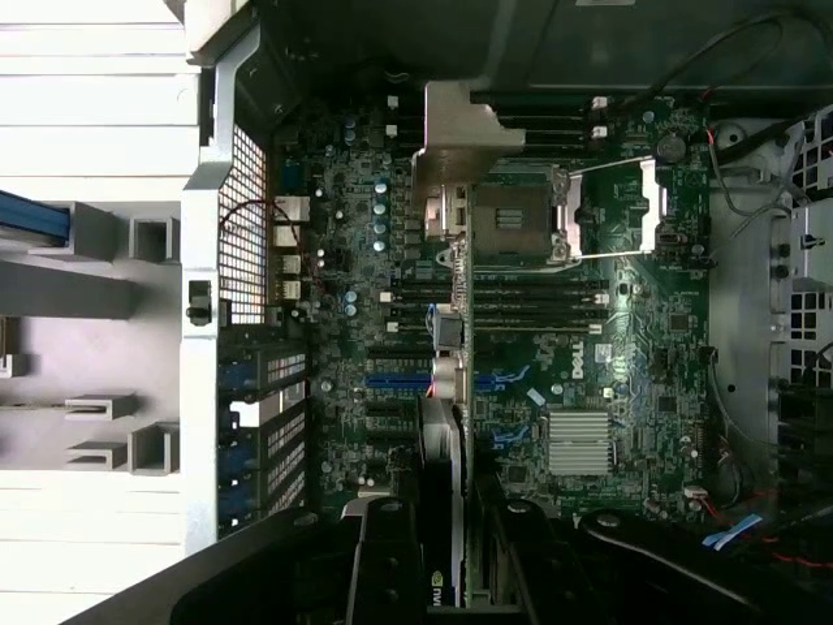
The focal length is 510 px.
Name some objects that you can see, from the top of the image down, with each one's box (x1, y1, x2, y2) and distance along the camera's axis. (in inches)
- green motherboard: [277, 99, 708, 521], 14.4 in
- silver heatsink: [548, 410, 612, 475], 14.2 in

